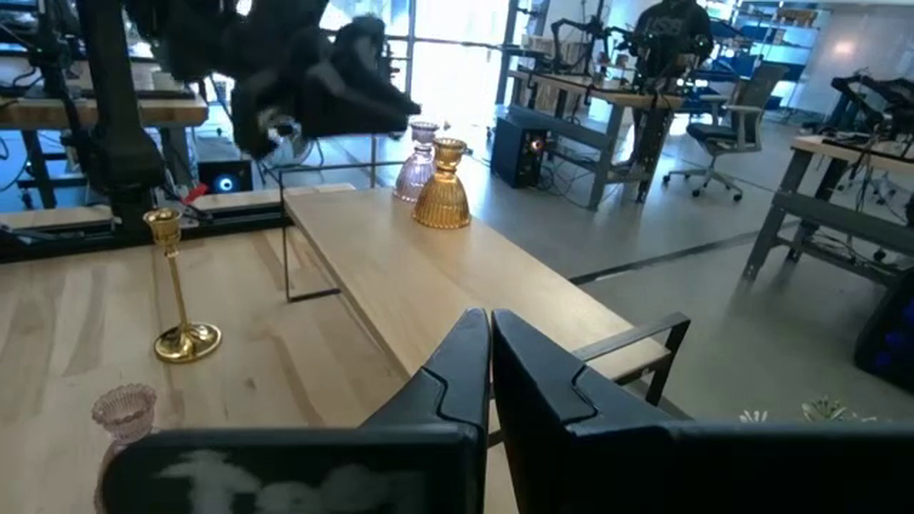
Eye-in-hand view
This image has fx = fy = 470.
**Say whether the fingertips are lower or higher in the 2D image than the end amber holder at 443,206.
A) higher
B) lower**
B)

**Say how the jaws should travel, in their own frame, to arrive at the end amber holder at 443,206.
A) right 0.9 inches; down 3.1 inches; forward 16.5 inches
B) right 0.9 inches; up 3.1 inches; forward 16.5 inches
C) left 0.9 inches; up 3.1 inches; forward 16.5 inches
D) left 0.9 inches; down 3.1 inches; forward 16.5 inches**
D)

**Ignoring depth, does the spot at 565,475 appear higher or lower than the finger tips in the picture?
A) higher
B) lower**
B)

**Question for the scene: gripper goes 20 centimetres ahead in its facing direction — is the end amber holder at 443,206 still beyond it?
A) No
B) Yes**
B)

